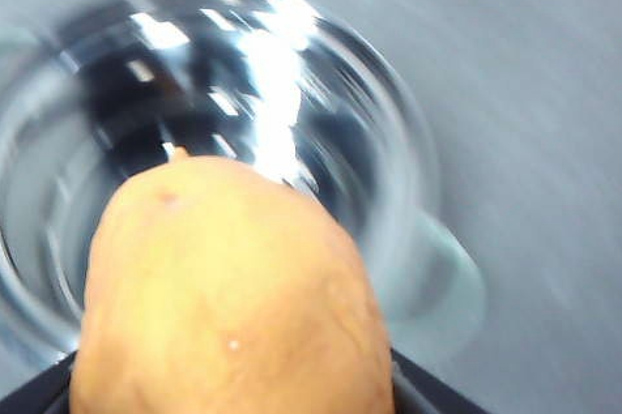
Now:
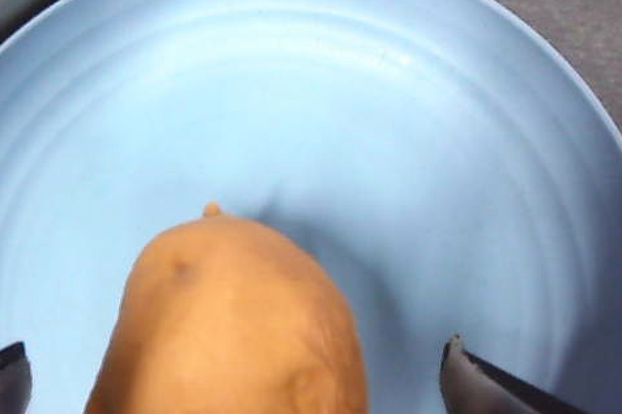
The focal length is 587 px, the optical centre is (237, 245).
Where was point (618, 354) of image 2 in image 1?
out of view
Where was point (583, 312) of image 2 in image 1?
out of view
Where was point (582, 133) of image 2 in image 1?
out of view
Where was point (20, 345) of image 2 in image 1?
on the gripper
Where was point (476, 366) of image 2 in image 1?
on the gripper
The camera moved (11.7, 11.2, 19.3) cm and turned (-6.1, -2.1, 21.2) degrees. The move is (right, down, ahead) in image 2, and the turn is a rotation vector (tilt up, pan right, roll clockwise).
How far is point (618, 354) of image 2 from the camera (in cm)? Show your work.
Same point in image 1: out of view, so can't triangulate
Depth ≈ 14.2 cm
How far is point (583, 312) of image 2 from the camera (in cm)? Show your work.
Same point in image 1: out of view, so can't triangulate
Depth ≈ 15.1 cm
